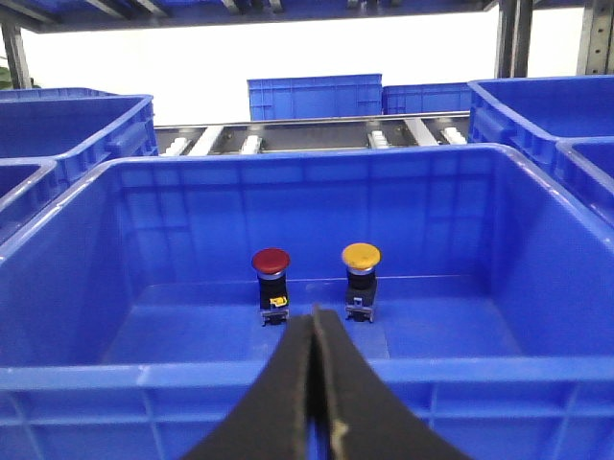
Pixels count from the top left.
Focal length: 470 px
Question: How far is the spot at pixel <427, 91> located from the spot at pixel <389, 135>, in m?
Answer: 0.792 m.

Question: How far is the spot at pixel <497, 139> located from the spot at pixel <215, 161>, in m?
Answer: 0.379 m.

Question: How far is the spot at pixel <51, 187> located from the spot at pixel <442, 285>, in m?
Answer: 0.439 m.

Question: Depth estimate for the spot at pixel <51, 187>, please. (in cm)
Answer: 49.2 cm.

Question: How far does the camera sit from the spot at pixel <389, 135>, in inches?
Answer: 46.1 in.

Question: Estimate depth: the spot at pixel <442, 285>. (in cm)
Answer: 54.7 cm.

